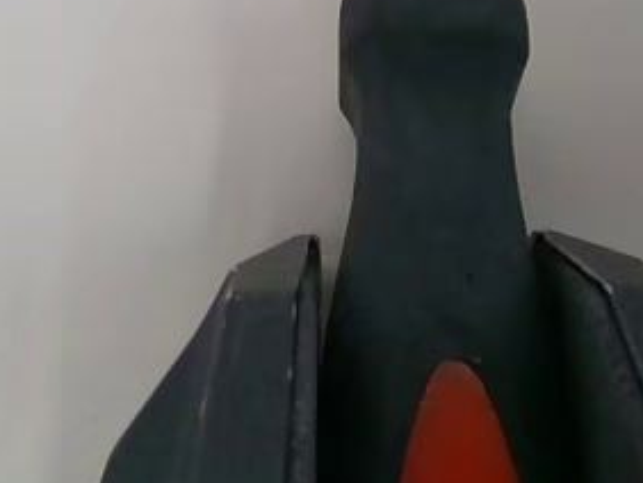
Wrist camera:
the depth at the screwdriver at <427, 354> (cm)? 8.2
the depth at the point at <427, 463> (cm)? 7.7
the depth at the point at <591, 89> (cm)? 11.1
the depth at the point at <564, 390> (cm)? 8.2
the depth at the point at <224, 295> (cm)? 8.2
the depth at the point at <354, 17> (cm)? 9.8
